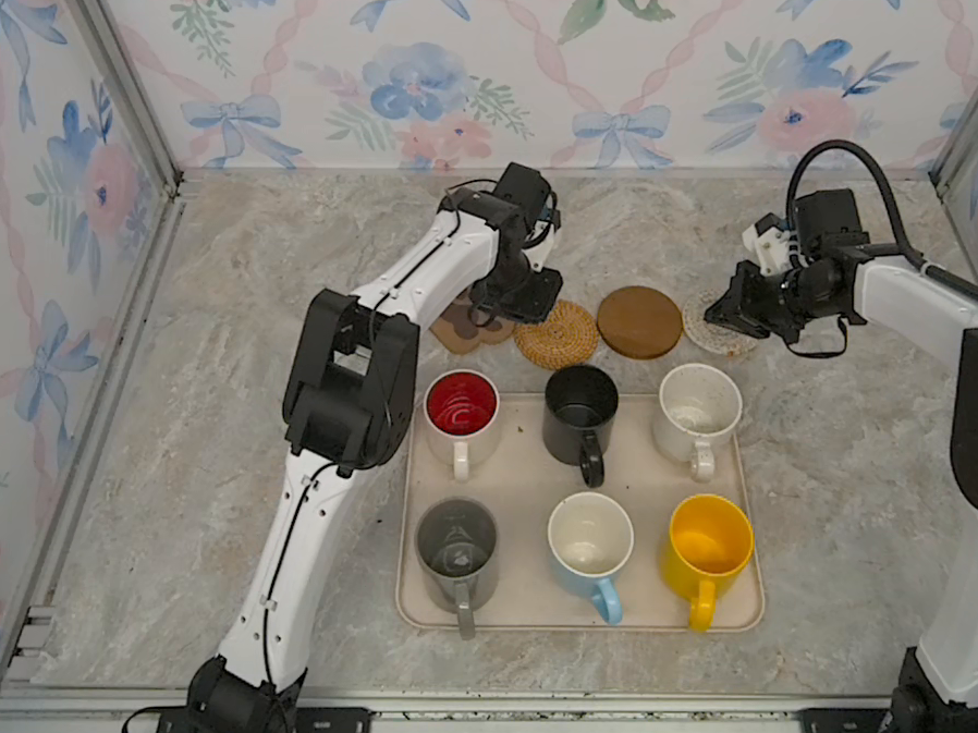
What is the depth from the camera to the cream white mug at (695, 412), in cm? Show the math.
Real size ≈ 11.6 cm
Edge pixels: (669, 455), (721, 369)
Size in pixels = √((721 − 669)² + (455 − 369)²) = 100 px
Focal length ≈ 810 px
Depth = focal length × real size / size in pixels = 810 × 11.6 / 100 = 94.0 cm
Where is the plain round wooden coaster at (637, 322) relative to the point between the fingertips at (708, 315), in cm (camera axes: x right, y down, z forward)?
-7.8, 1.4, 5.9
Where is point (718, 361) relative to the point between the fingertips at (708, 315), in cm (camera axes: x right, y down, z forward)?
1.9, 6.0, 2.7
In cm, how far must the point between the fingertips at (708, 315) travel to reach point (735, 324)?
8.0
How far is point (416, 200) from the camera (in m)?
1.202
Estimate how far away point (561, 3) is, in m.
1.050
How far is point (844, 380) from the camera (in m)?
1.012
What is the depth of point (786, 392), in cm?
100.2
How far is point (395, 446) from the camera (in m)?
0.671
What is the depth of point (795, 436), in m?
0.965
